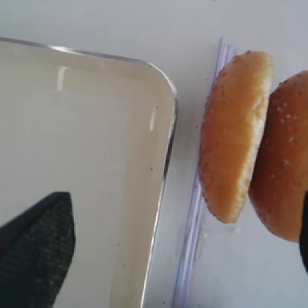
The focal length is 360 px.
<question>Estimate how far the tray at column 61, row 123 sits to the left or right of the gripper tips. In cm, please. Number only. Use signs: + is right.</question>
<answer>-8.7</answer>
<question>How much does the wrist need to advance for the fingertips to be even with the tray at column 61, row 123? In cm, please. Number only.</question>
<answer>13.5</answer>
